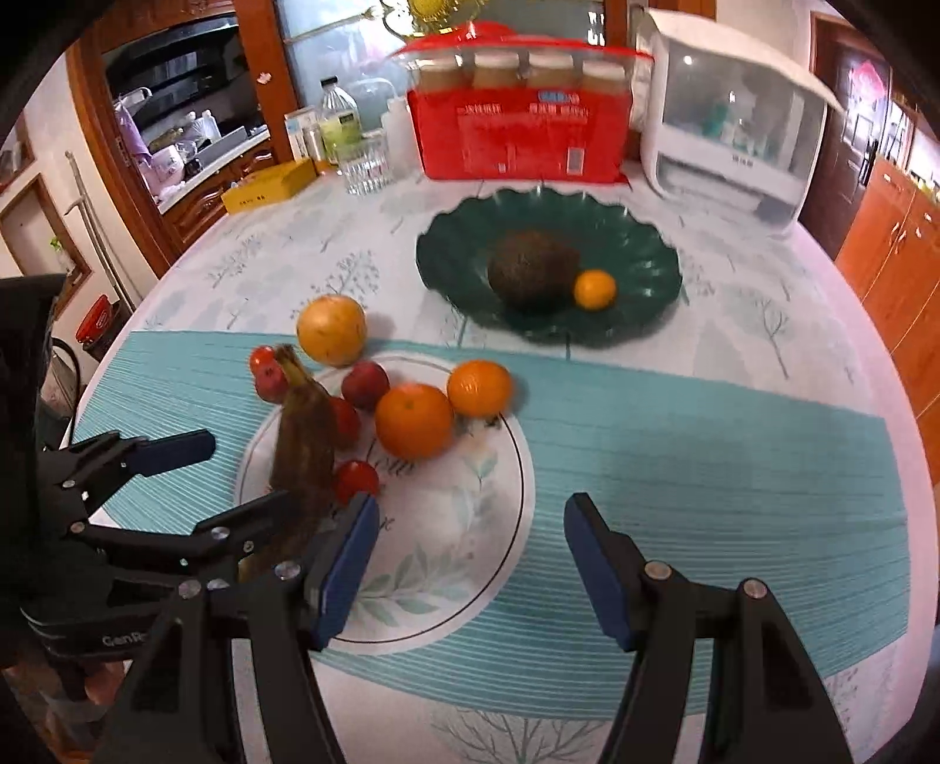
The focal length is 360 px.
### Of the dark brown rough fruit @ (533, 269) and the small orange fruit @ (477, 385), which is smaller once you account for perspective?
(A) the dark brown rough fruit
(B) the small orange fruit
(B)

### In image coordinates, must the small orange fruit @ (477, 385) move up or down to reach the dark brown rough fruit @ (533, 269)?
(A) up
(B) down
(A)

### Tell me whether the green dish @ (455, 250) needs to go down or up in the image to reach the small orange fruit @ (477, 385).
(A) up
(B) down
(B)

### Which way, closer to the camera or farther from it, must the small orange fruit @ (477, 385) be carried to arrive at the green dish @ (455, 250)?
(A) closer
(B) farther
(B)

